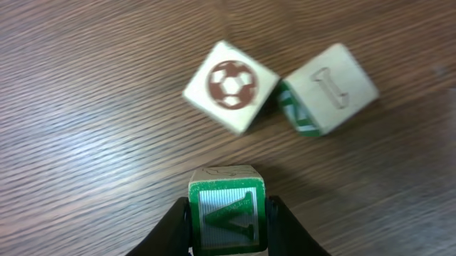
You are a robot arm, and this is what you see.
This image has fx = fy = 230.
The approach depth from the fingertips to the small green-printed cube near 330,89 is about 1.0 in.
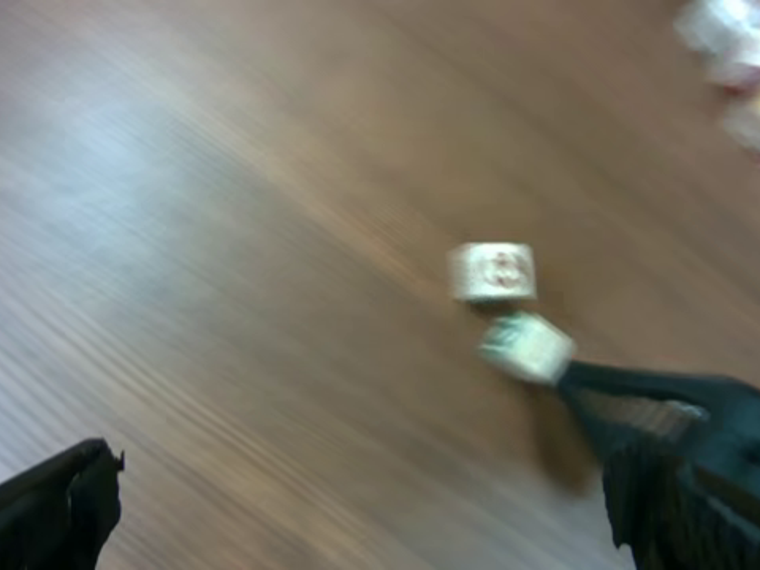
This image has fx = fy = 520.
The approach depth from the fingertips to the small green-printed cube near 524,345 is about 6.9 in.
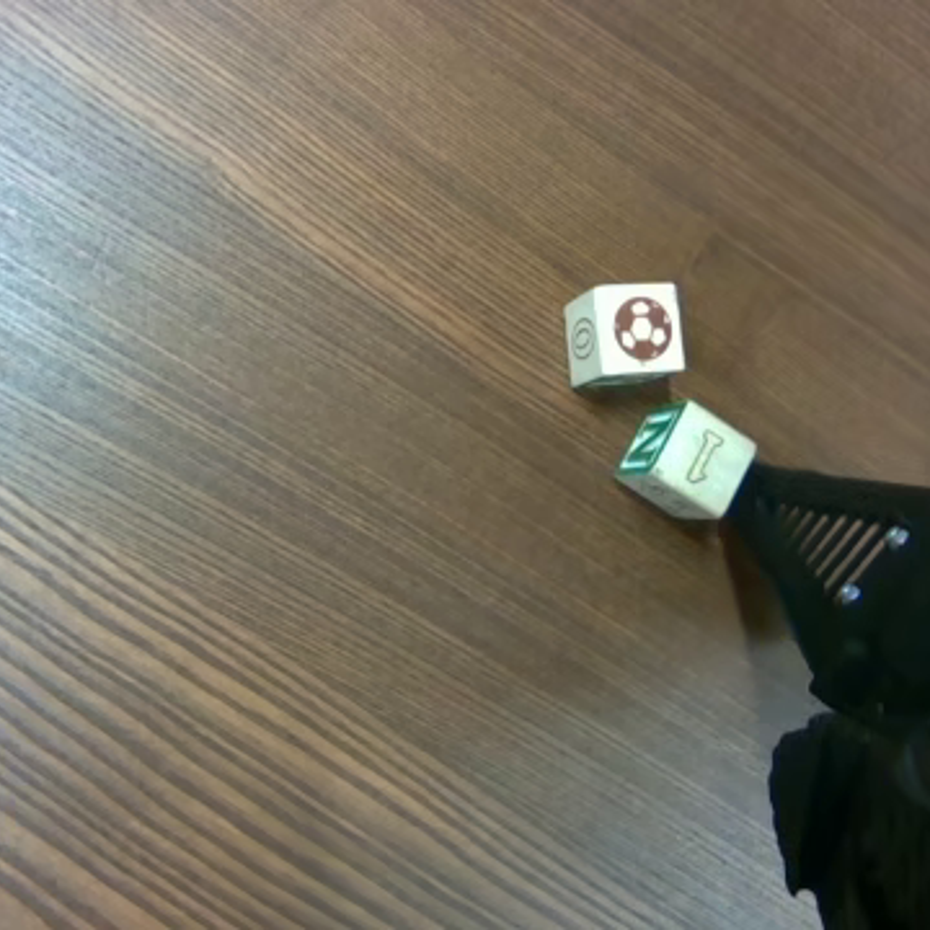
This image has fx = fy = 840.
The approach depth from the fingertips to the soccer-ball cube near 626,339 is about 7.8 in.
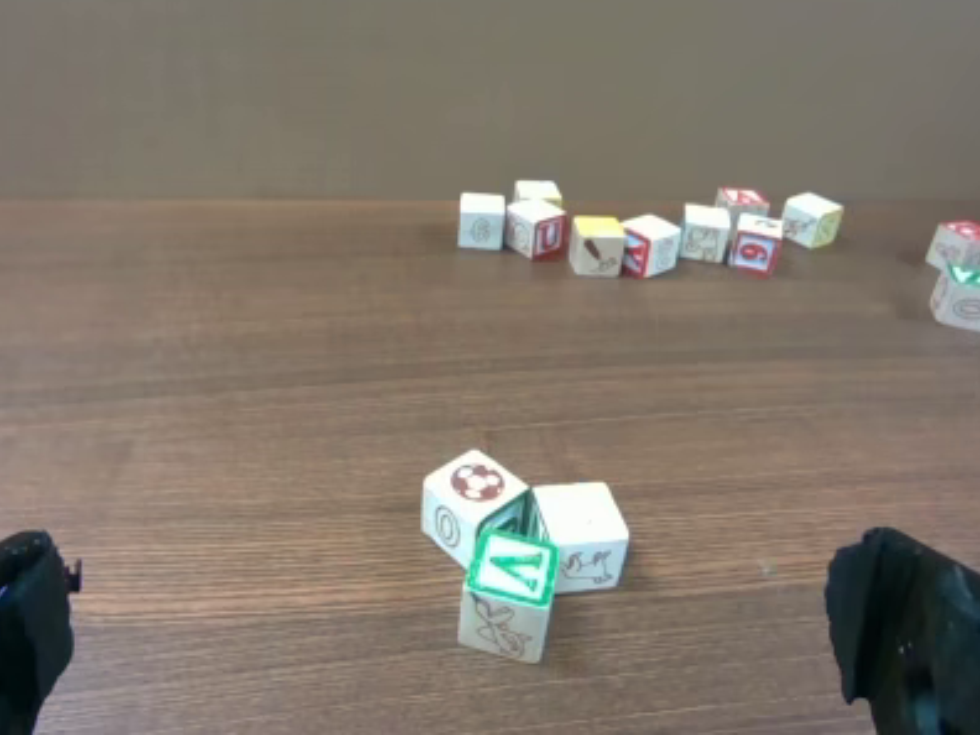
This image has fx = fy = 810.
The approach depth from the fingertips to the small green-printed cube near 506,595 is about 5.0 in.
